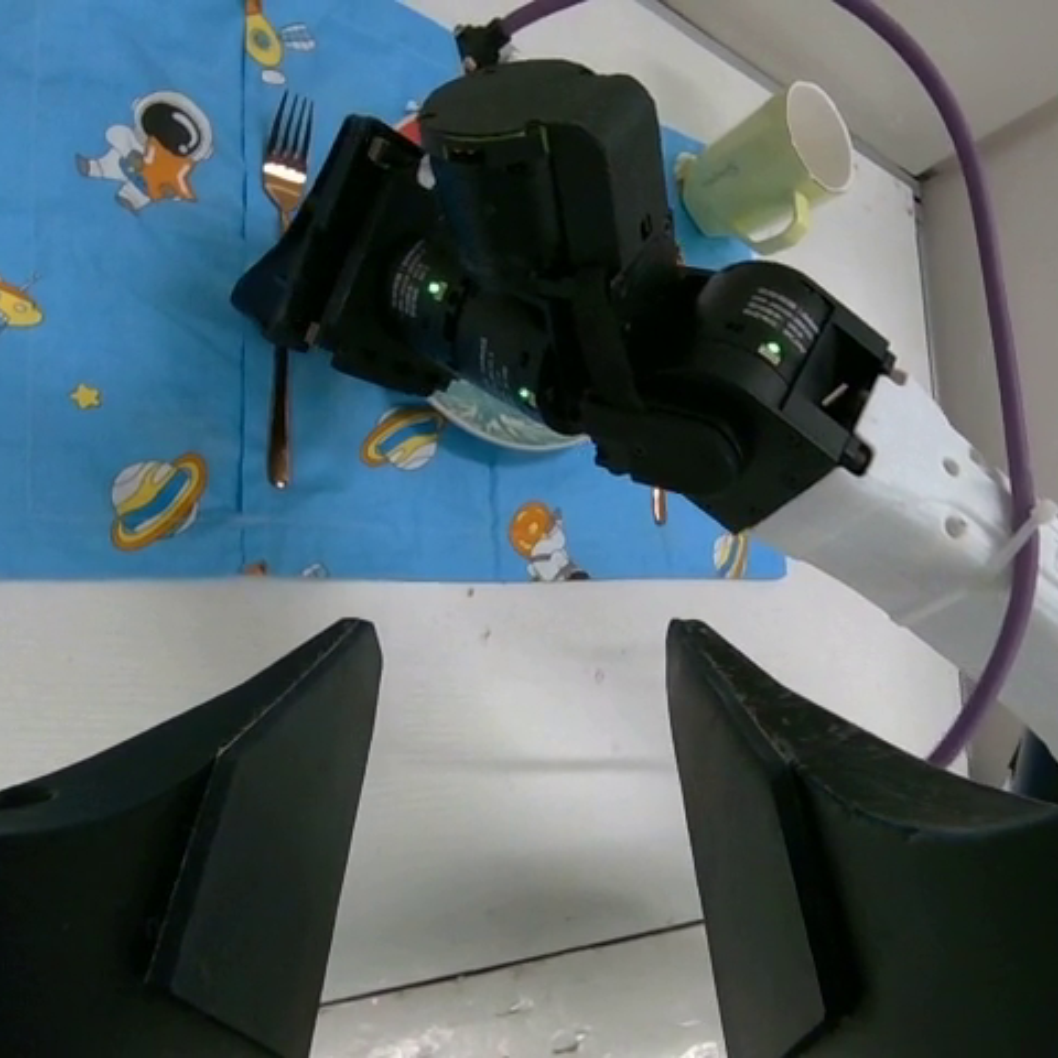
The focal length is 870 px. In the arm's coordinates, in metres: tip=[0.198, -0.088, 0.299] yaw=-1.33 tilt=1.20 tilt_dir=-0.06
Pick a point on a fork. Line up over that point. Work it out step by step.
Fork: pixel (287, 148)
Where the gripper would land: (130, 691)
Offset right in the picture ≈ 0.052 m
Offset up in the picture ≈ 0.293 m
Picture right, in the arm's axes = (cos(yaw), sin(yaw)) = (cos(-1.33), sin(-1.33)) = (0.238, -0.971)
Picture up, in the arm's axes = (-sin(yaw), cos(yaw)) = (0.971, 0.238)
Move = offset right × picture right + offset up × picture up = 0.052 × (0.238, -0.971) + 0.293 × (0.971, 0.238) = (0.297, 0.019) m
New position = tip + move = (0.198, -0.088) + (0.297, 0.019) = (0.495, -0.069) m
Distance to move = √(0.297² + 0.019²) = 0.298 m
Lined up to begin with (within 0.02 m)? 0.298 ≥ 0.02, so no
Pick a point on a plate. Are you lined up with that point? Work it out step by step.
Plate: pixel (523, 439)
Where the gripper would land: (130, 691)
Offset right in the picture ≈ 0.201 m
Offset up in the picture ≈ 0.150 m
Picture right, in the arm's axes = (cos(yaw), sin(yaw)) = (cos(-1.33), sin(-1.33)) = (0.238, -0.971)
Picture up, in the arm's axes = (-sin(yaw), cos(yaw)) = (0.971, 0.238)
Move = offset right × picture right + offset up × picture up = 0.201 × (0.238, -0.971) + 0.150 × (0.971, 0.238) = (0.193, -0.159) m
New position = tip + move = (0.198, -0.088) + (0.193, -0.159) = (0.391, -0.247) m
Distance to move = √(0.193² + (-0.159)²) = 0.250 m
Lined up (within 0.02 m)? 0.250 ≥ 0.02, so no
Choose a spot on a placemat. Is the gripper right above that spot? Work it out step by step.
Placemat: pixel (106, 369)
Where the gripper would land: (130, 691)
Offset right in the picture ≈ -0.024 m
Offset up in the picture ≈ 0.146 m
Picture right, in the arm's axes = (cos(yaw), sin(yaw)) = (cos(-1.33), sin(-1.33)) = (0.238, -0.971)
Picture up, in the arm's axes = (-sin(yaw), cos(yaw)) = (0.971, 0.238)
Move = offset right × picture right + offset up × picture up = -0.024 × (0.238, -0.971) + 0.146 × (0.971, 0.238) = (0.136, 0.058) m
New position = tip + move = (0.198, -0.088) + (0.136, 0.058) = (0.334, -0.030) m
Distance to move = √(0.136² + 0.058²) = 0.148 m
Lined up (within 0.02 m)? 0.148 ≥ 0.02, so no
